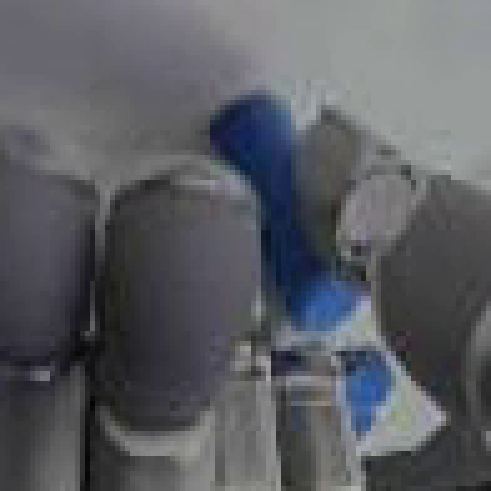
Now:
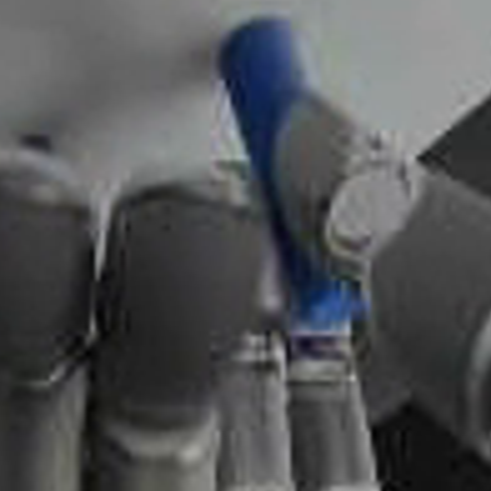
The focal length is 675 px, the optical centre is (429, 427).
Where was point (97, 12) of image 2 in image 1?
out of view
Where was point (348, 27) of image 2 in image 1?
out of view
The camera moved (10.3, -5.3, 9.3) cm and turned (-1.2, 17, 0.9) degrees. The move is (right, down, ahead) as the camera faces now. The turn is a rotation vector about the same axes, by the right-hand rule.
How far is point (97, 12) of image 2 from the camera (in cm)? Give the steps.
In image 1: out of view, so can't triangulate
Estimated depth ≈ 10.2 cm
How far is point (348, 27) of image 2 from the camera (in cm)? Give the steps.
In image 1: out of view, so can't triangulate
Estimated depth ≈ 14.7 cm
